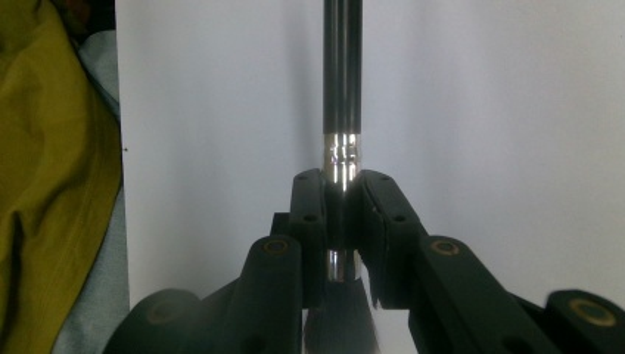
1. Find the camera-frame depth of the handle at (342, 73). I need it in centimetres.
8.3 centimetres
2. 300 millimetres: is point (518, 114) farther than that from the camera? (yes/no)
No
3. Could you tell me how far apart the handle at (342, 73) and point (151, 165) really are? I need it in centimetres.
13.7 centimetres
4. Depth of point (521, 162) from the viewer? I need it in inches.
6.3 inches
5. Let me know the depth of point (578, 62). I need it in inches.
6.4 inches
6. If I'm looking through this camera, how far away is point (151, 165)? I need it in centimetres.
17.7 centimetres
